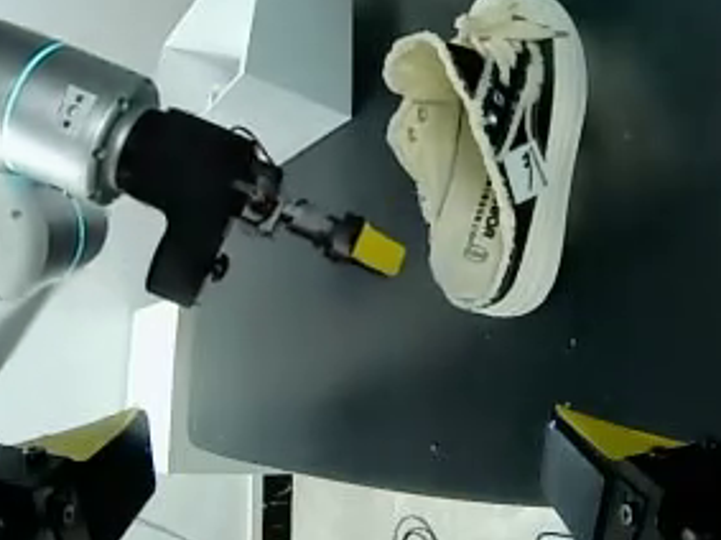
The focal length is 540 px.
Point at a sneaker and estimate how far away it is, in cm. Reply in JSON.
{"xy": [487, 120], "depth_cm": 32.0}
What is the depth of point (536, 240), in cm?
34.4
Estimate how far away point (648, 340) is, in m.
0.288
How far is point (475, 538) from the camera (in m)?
1.143
